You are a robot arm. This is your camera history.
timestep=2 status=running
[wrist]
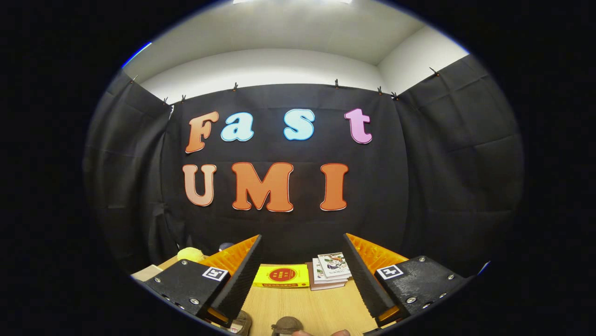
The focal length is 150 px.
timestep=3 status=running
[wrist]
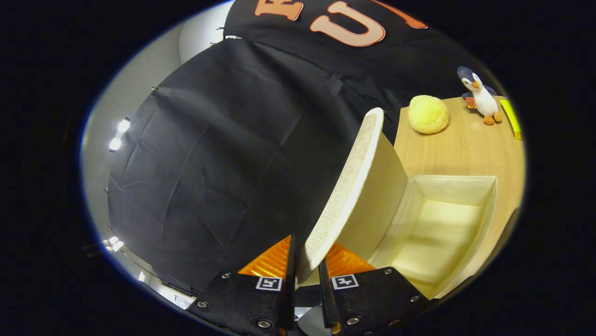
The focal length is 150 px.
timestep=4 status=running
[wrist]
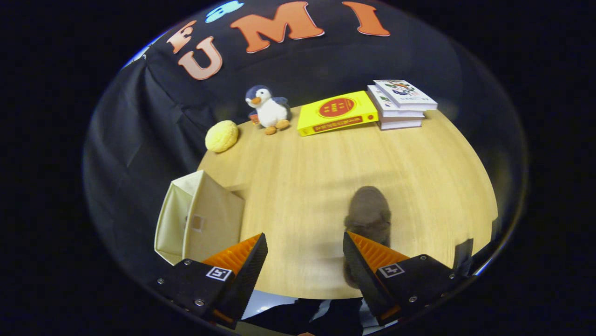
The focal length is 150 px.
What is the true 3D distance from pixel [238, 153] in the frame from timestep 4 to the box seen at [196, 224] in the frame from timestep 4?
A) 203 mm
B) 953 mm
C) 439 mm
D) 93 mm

C

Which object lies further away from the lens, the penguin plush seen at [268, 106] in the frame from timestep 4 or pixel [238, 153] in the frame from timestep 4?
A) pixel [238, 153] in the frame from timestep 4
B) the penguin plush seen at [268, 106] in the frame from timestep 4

A

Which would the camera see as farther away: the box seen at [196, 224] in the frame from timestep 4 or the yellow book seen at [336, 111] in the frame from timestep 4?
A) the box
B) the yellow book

B

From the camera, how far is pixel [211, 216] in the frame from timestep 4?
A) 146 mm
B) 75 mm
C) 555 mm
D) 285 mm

D

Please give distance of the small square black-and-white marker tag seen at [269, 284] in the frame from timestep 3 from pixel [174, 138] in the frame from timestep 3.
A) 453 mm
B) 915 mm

B

